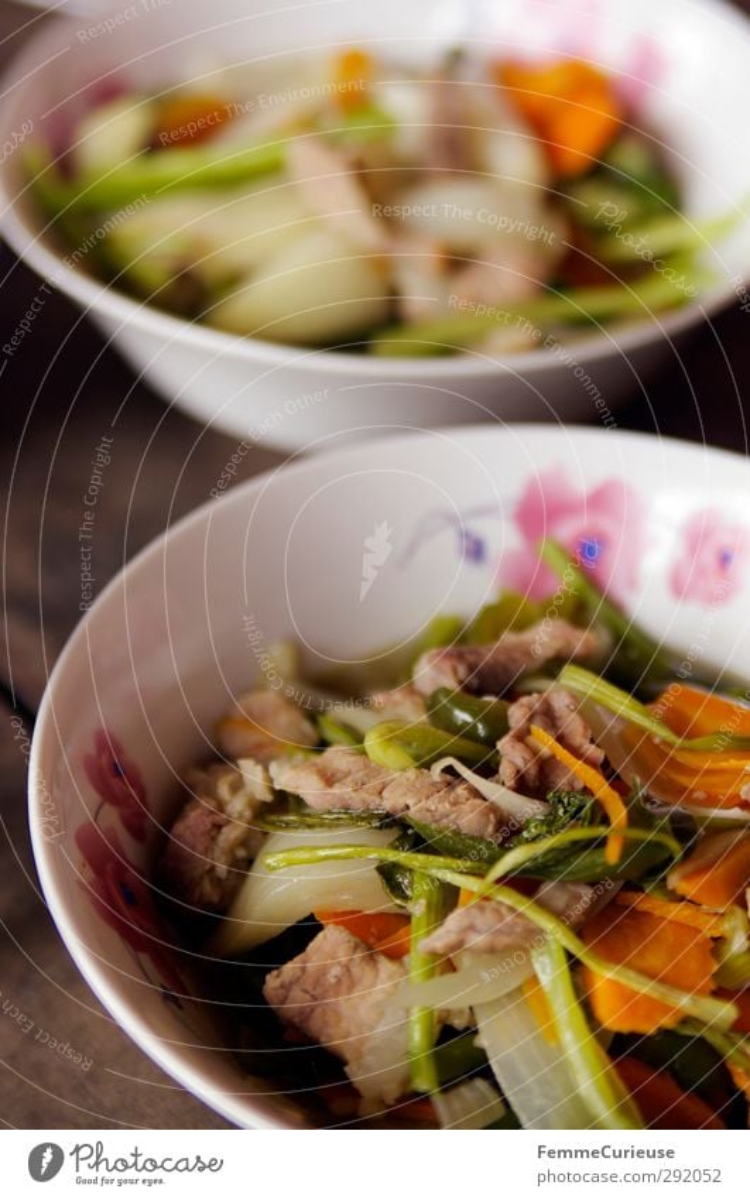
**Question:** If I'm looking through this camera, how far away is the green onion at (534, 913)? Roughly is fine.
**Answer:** 32 centimeters

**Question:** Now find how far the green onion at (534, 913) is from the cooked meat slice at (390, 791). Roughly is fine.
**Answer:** 4 centimeters

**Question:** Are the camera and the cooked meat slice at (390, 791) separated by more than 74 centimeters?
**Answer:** no

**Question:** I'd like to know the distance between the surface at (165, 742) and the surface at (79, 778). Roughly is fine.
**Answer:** 3 centimeters

